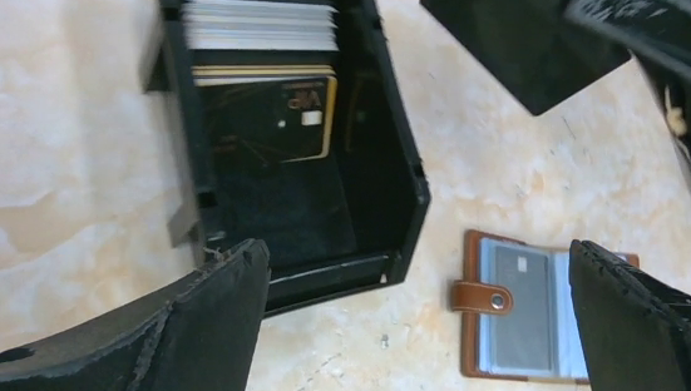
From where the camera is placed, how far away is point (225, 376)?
0.395 feet

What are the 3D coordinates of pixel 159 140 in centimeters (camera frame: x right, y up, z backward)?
(-10.3, 3.1, -32.1)

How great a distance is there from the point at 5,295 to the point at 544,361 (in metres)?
0.33

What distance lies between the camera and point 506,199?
42.3 centimetres

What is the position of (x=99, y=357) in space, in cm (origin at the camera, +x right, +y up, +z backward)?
(-3.3, -2.2, -7.8)

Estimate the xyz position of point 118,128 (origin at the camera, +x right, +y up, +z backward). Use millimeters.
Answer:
(-122, 37, -313)

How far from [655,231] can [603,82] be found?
0.523 feet

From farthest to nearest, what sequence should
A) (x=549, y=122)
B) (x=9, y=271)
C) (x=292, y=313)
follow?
1. (x=549, y=122)
2. (x=292, y=313)
3. (x=9, y=271)

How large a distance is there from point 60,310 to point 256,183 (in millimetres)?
118

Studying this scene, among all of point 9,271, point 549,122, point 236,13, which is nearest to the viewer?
point 9,271

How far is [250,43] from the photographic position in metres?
0.30

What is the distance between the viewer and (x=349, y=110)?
1.113 ft

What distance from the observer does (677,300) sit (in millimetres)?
93

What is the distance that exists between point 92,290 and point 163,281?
3.3 cm

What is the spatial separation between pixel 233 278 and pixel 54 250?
0.20 m

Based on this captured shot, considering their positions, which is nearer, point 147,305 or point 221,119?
point 147,305

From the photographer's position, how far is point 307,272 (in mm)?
288

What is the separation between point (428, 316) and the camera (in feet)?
1.19

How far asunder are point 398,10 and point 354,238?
19.3 cm

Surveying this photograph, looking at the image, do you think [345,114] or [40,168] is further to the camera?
[345,114]

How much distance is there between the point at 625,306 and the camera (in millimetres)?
102

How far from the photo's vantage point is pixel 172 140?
12.74 inches

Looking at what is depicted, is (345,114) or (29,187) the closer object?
(29,187)
